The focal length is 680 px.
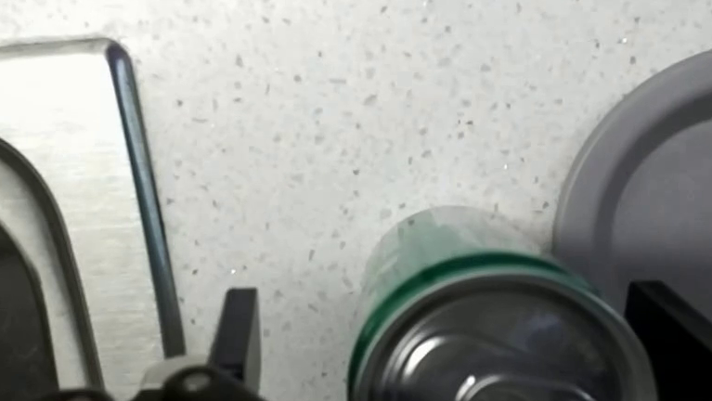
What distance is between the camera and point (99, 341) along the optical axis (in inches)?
9.03

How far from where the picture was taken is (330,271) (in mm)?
226

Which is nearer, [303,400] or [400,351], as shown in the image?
[400,351]

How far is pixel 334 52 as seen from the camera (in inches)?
8.64

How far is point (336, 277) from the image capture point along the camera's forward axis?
0.226m

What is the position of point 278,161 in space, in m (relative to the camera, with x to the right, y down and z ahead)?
(-0.026, -0.013, 0.223)

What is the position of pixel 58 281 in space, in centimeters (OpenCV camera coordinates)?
(-10.4, 2.8, 23.0)

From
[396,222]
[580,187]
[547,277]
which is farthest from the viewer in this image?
[396,222]

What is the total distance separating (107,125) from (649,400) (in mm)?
177

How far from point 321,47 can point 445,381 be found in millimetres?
129

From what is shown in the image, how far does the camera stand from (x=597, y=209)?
204mm

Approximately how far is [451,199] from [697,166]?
75 millimetres

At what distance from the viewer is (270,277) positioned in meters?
0.227

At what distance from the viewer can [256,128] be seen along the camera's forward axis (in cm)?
22.2

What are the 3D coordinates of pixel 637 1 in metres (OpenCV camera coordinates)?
(0.085, -0.060, 0.215)

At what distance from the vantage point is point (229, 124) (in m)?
0.223

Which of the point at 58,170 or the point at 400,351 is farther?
the point at 58,170

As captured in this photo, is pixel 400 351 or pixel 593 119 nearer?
pixel 400 351

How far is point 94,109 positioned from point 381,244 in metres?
0.104

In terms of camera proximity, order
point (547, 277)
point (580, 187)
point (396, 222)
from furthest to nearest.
1. point (396, 222)
2. point (580, 187)
3. point (547, 277)

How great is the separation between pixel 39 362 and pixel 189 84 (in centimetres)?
23.0

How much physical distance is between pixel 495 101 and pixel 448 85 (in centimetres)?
1.5

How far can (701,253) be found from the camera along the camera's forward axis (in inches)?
8.59
